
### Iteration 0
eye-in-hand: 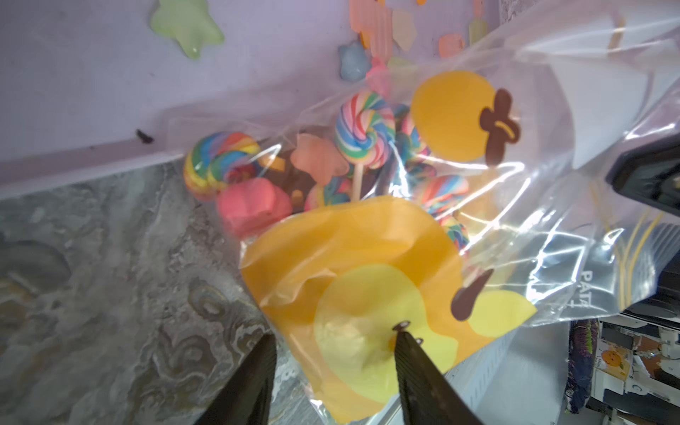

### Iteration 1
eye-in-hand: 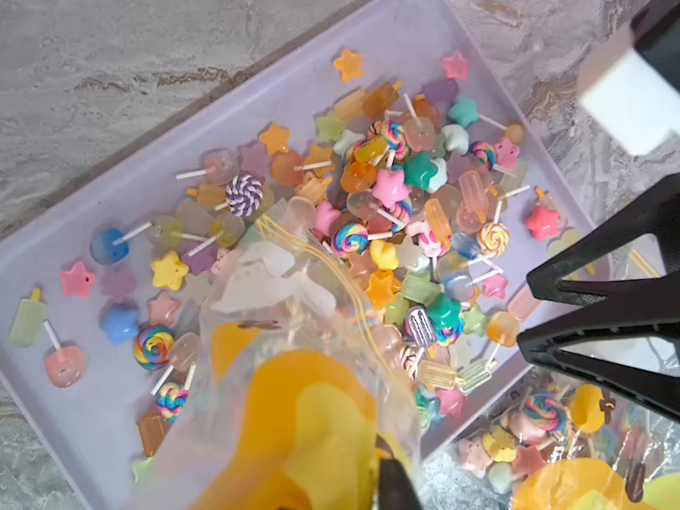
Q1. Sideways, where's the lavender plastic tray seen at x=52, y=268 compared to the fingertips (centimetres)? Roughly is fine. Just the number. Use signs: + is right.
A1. -19

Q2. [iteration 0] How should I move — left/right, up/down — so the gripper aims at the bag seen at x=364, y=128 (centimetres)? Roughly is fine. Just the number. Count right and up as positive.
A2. [+1, +8]

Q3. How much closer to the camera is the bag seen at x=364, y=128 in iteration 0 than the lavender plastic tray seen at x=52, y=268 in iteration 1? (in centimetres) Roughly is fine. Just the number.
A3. 21

